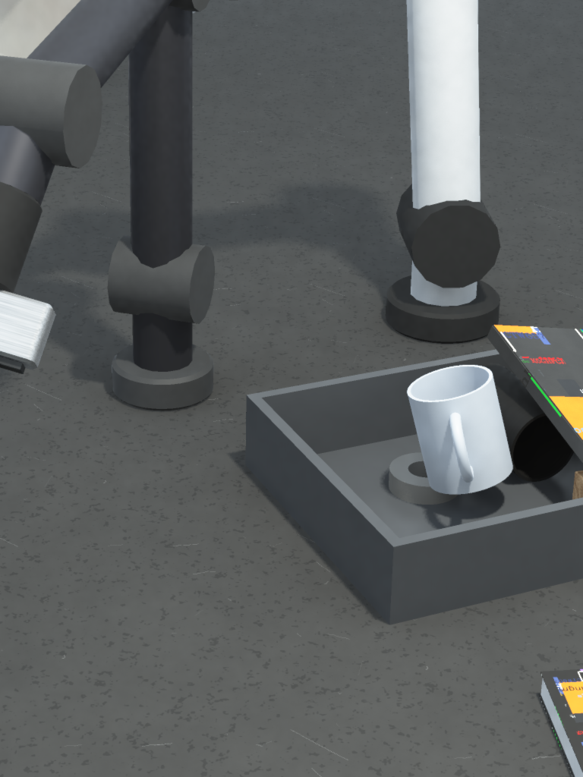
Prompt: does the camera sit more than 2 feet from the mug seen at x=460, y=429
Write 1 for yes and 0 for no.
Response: 1

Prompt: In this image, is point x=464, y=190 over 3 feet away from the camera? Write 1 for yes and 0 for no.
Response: 1

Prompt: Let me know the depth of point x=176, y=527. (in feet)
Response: I'd estimate 5.5 feet.

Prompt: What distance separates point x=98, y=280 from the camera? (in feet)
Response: Looks like 7.2 feet.

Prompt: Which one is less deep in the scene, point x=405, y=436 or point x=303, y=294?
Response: Going with point x=405, y=436.

